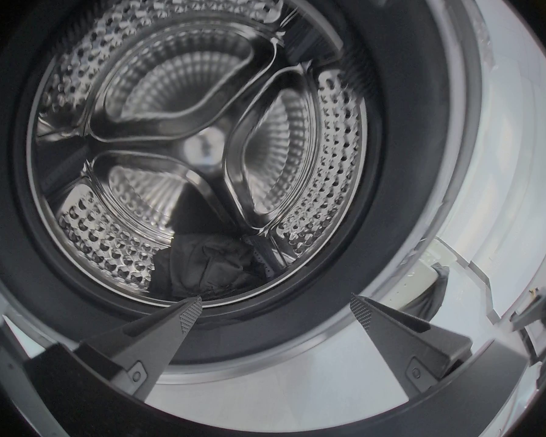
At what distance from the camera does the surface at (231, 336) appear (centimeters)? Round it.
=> That's 15 cm.
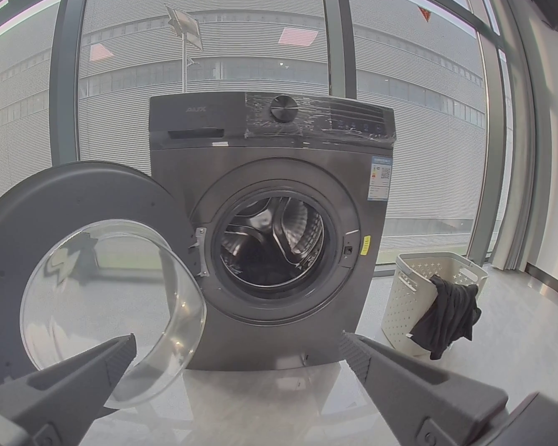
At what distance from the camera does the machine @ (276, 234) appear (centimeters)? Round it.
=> That's 82 cm.
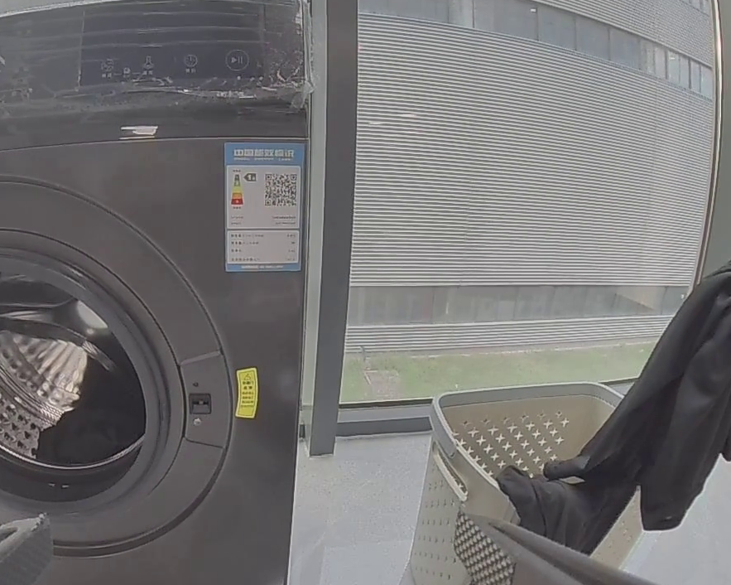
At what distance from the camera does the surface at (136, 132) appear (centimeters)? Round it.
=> That's 30 cm.
